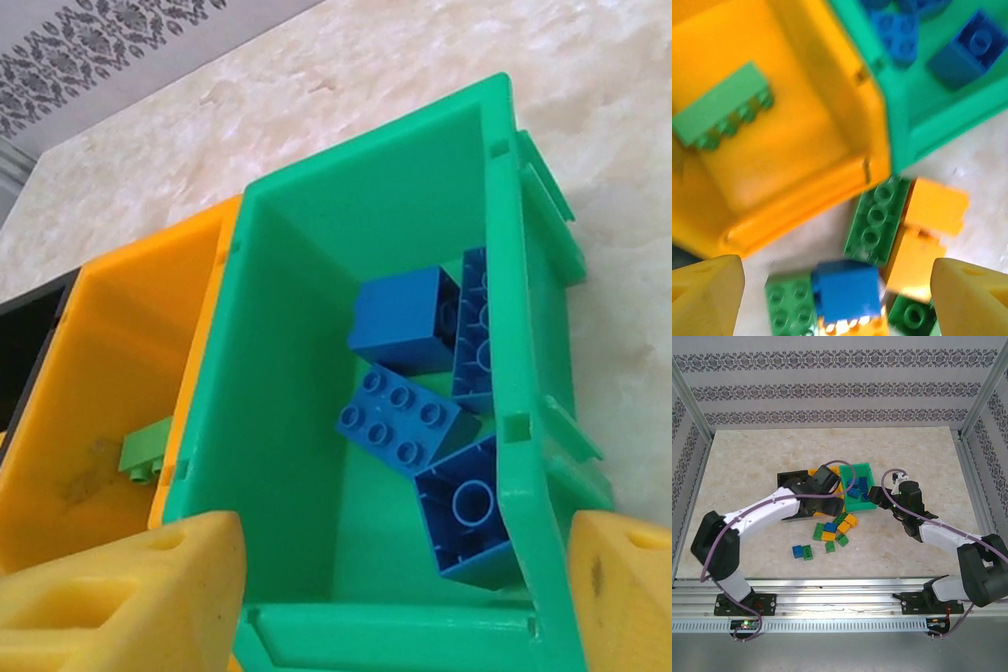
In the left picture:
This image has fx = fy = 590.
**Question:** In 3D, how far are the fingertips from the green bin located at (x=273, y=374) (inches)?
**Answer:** Approximately 5.6 inches.

